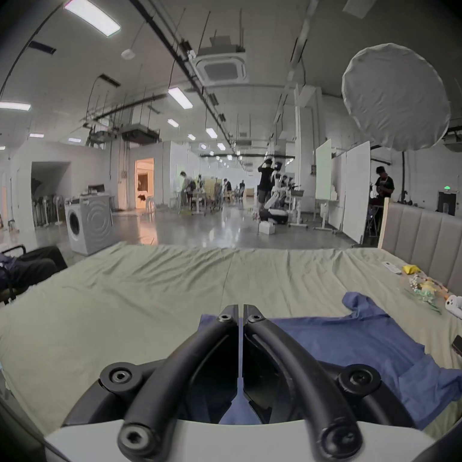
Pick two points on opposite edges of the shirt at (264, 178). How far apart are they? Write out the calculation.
Real span ≈ 61.4 cm
Edges: (264, 190), (266, 166)
Span in pixels = sqrt((266 - 264)^2 + (190 - 166)^2) = 24 px
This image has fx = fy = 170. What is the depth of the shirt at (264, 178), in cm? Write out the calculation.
Distance = focal length * real span / span in pixels = 170 * 61.4 / 24 = 434.9 cm
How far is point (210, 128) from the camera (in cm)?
659.5
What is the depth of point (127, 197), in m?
6.45
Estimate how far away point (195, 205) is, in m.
5.76
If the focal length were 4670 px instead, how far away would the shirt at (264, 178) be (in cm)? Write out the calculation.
Distance = focal length * real span / span in pixels = 4670 * 61.4 / 24 = 11947.4 cm
